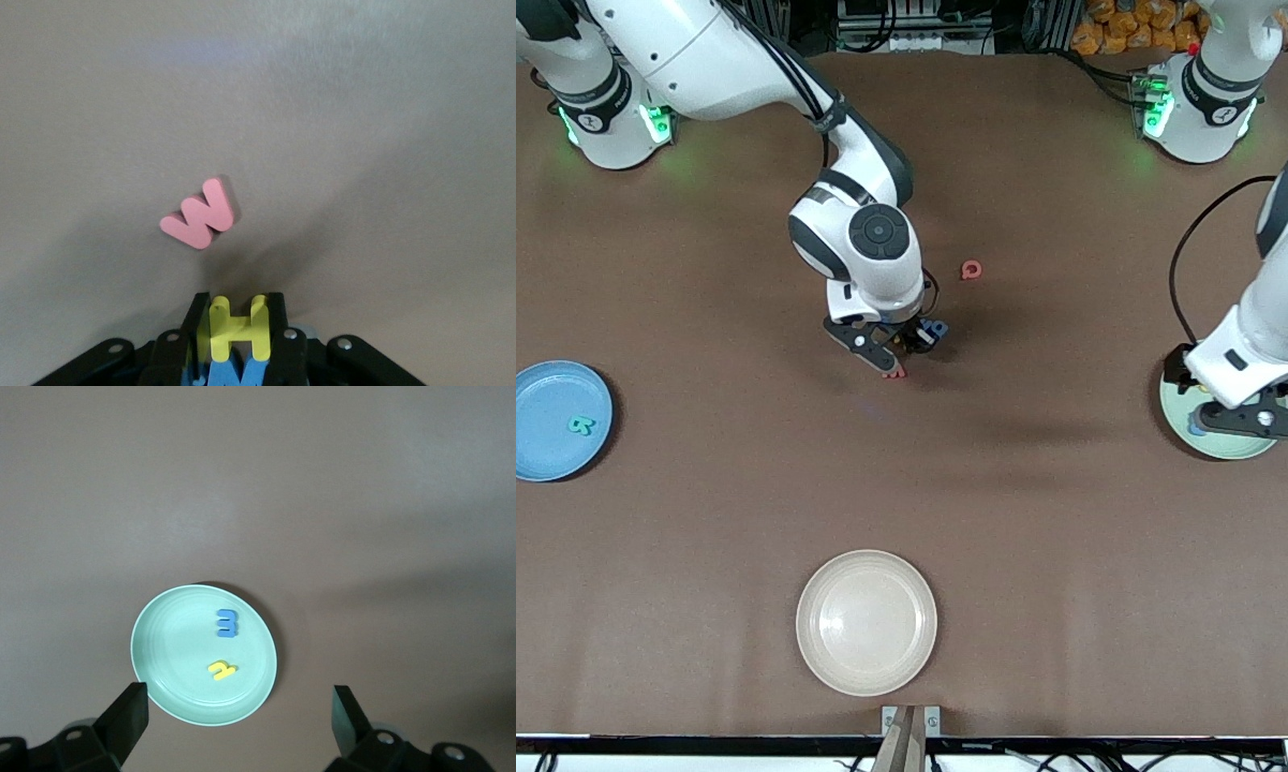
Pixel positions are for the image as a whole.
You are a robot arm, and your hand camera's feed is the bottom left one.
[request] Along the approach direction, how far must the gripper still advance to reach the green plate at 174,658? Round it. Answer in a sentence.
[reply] Moving straight along its axis, the tool tip reaches the level of the green plate at 174,658 after 11 inches.
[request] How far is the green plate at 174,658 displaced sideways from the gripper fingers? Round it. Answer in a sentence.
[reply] For the fingers to line up with the green plate at 174,658, the hand should shift 4 inches left.
